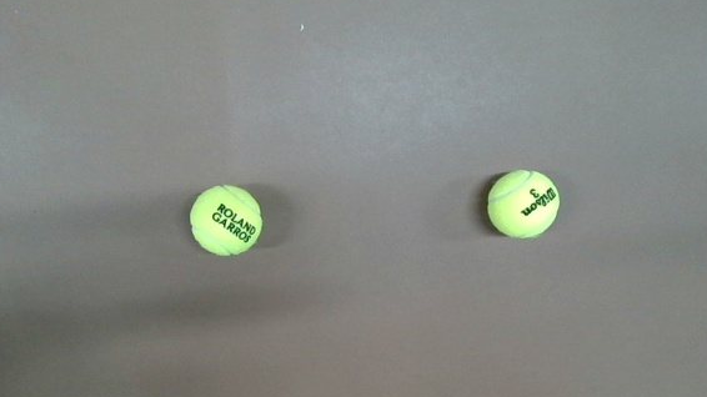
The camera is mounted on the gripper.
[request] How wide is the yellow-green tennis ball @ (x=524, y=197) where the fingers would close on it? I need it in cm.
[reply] 6.6 centimeters
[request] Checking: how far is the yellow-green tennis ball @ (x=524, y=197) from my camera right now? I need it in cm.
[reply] 46.1 centimeters
